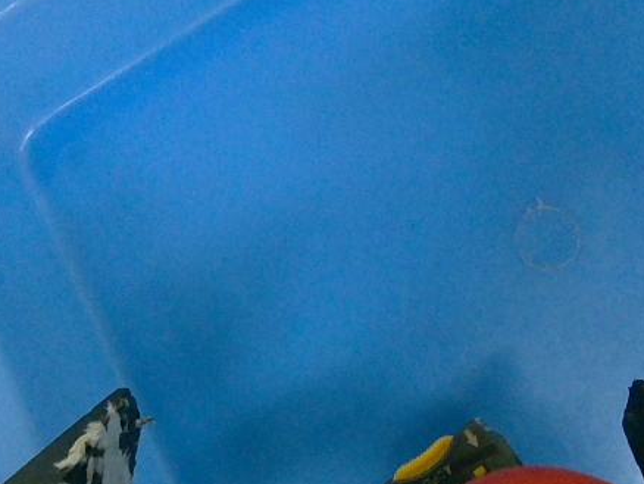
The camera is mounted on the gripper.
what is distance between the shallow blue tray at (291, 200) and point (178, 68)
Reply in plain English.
Around 5.2 cm, point to point.
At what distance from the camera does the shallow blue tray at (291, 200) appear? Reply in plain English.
Roughly 15.5 cm.
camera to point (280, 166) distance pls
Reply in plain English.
Approximately 15.8 cm.
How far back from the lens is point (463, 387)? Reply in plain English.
13.7 cm or so.
